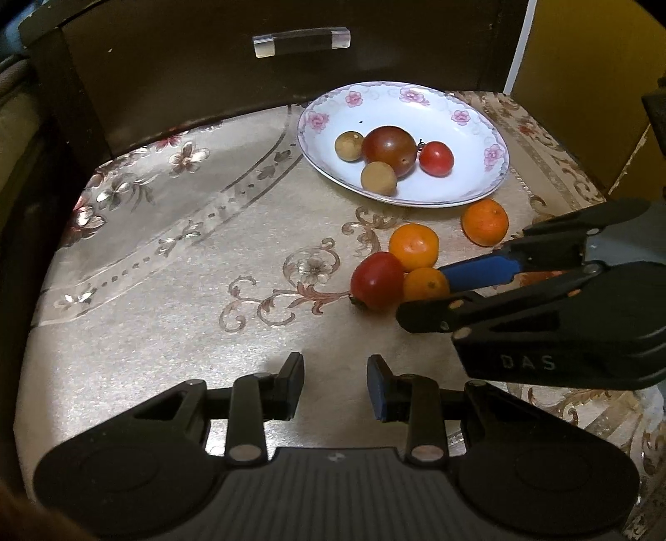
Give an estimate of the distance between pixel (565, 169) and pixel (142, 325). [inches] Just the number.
17.0
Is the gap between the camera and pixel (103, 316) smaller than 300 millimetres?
Yes
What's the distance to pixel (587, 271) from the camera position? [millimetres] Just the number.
89
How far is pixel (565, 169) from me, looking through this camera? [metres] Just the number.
0.260
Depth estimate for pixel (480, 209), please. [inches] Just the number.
7.8
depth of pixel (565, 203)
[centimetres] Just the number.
23.6
